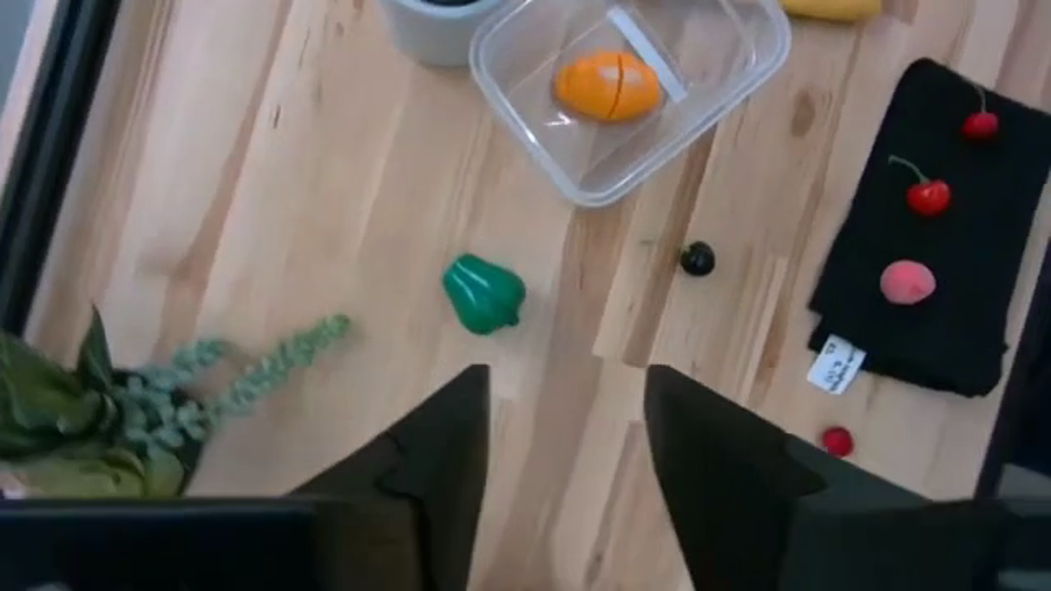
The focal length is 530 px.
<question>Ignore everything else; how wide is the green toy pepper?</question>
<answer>About 0.054m across.</answer>
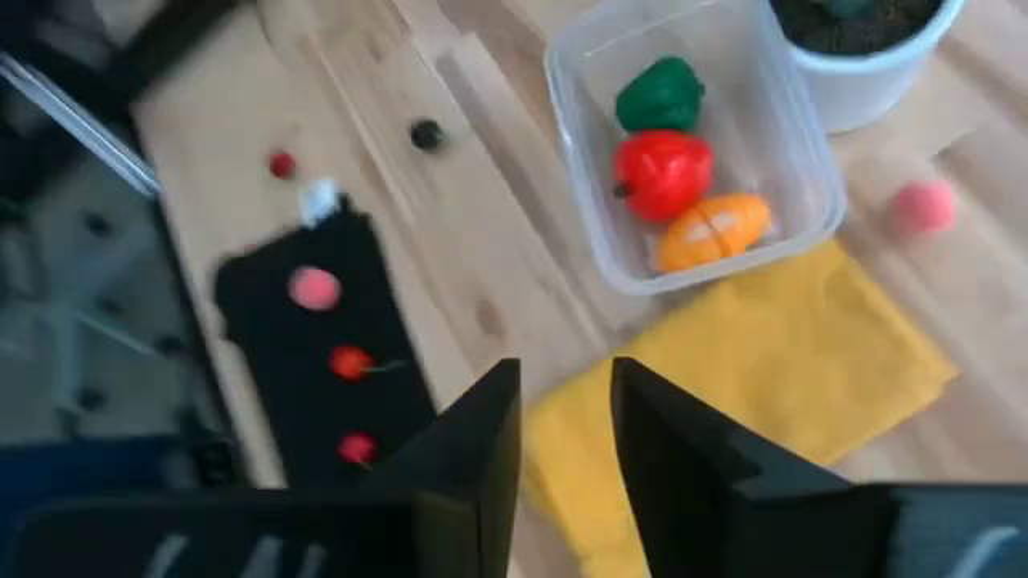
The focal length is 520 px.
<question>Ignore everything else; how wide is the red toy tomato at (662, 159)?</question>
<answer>About 0.059m across.</answer>
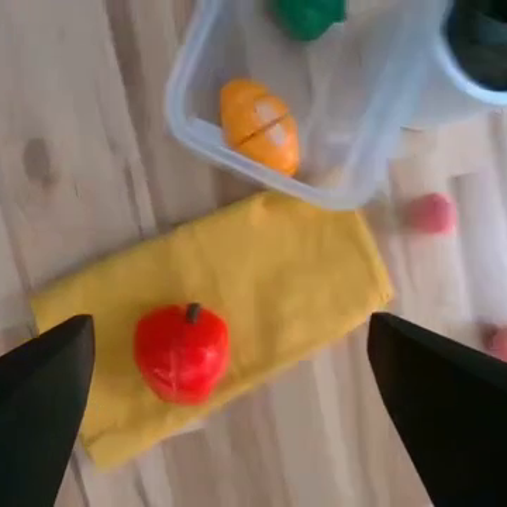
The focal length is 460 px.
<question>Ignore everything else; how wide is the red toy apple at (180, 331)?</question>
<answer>About 0.056m across.</answer>
